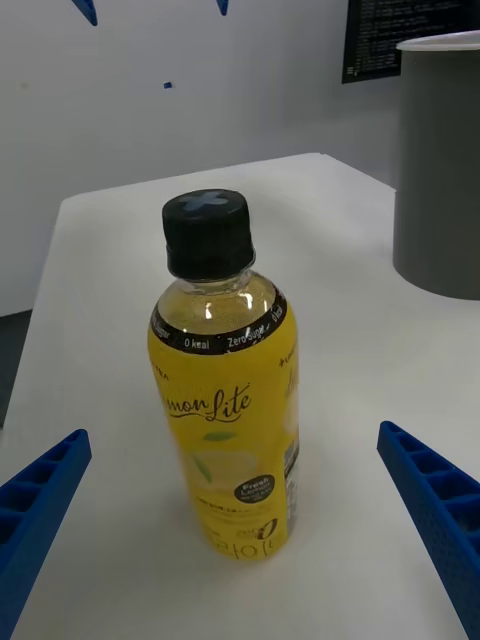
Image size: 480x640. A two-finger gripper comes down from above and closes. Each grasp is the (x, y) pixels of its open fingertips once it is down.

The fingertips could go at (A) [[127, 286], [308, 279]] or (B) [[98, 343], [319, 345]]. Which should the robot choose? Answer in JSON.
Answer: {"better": "A", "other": "misses"}

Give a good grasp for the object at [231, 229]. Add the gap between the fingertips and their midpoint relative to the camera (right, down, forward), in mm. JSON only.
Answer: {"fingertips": [[117, 289], [312, 296]], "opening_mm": 72, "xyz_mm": [-9, -11, 141]}

